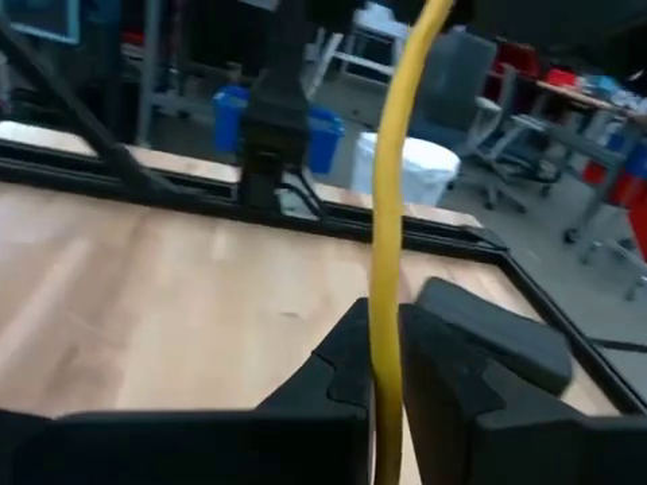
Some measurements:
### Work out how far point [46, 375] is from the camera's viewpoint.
Its depth is about 29.6cm.

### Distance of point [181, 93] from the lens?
245.9cm or so.

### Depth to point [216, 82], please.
Roughly 271.0cm from the viewpoint.

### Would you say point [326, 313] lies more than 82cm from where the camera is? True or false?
false

